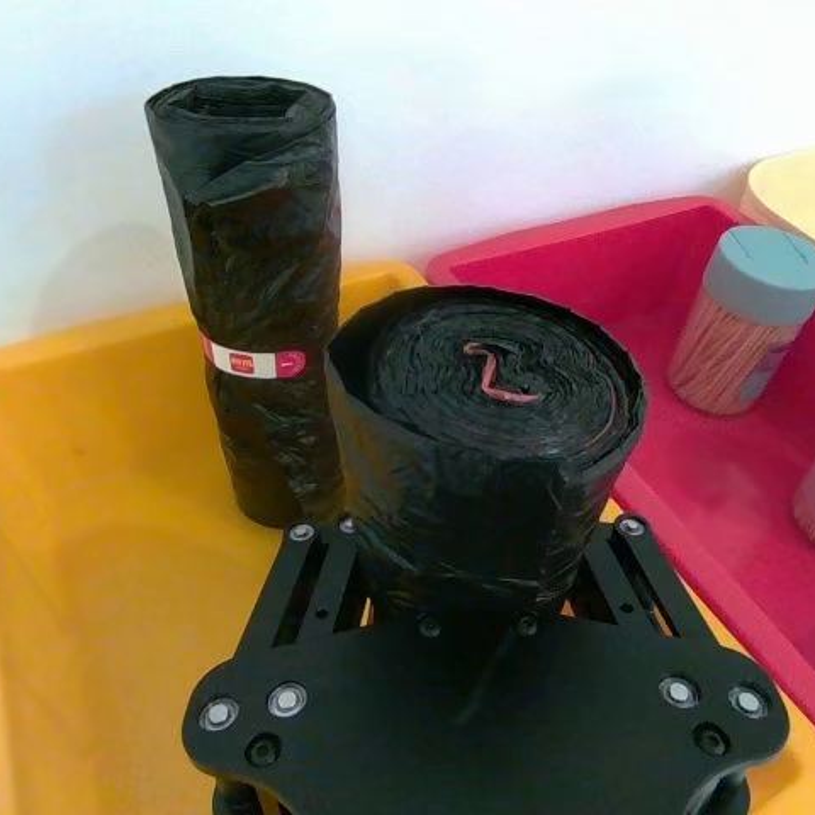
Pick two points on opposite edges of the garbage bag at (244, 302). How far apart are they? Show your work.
True size ≈ 4.6 cm
Edges: (192, 314), (338, 281)
Size in pixels = sqrt((338 - 192)^2 + (314 - 281)^2) = 150 px
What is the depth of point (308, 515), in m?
0.26
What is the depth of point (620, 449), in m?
0.10
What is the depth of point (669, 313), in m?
0.41
